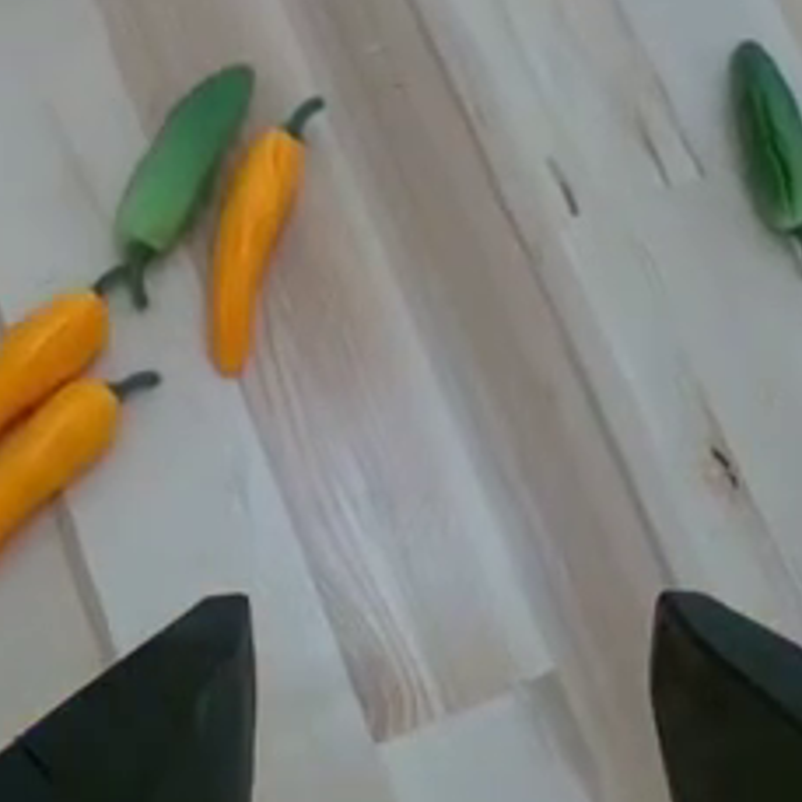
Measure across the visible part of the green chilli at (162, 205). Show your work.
Real span: about 5.8 cm
Edges: (126, 288), (224, 68)
Span in the image = sqrt((224 - 126)^2 + (288 - 68)^2) = 241 px
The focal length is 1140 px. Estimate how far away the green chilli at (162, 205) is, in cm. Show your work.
Depth = focal length * real span / span in the image = 1140 * 5.8 / 241 = 27.4 cm
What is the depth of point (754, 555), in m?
0.26
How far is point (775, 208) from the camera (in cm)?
28.0
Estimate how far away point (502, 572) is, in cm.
25.2
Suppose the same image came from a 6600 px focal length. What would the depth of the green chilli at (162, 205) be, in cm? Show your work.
Depth = focal length * real span / span in the image = 6600 * 5.8 / 241 = 158.8 cm
